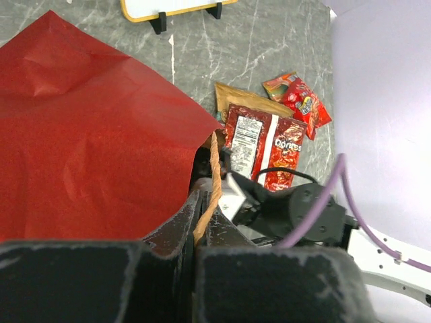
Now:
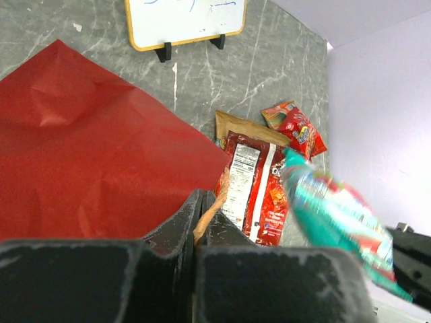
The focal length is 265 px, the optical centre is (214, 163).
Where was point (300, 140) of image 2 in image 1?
[303, 111]
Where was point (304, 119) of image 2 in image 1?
[306, 89]
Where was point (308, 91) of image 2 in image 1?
[311, 62]
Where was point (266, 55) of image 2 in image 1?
[266, 25]
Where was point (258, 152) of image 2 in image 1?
[260, 124]
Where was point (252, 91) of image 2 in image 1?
[252, 63]
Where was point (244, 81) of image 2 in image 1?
[244, 53]
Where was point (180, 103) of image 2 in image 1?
[178, 77]
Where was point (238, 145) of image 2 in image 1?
[240, 117]
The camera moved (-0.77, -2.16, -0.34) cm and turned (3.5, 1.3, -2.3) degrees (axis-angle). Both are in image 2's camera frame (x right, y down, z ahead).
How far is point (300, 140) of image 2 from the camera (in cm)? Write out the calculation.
Same point in image 1: (303, 111)
Lens distortion: small
With the camera's turn undone = (303, 111) rotated by (-3.5, -1.3, 2.3) degrees = (297, 131)
Disparity in y = 131 - 140 = -9 px, too small to triangulate
Depth ~ 63.8 cm
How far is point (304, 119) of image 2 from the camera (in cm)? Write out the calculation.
Same point in image 1: (306, 89)
Lens distortion: small
With the camera's turn undone = (306, 89) rotated by (-3.5, -1.3, 2.3) degrees = (301, 110)
Disparity in y = 110 - 119 = -9 px, too small to triangulate
Depth ~ 65.7 cm
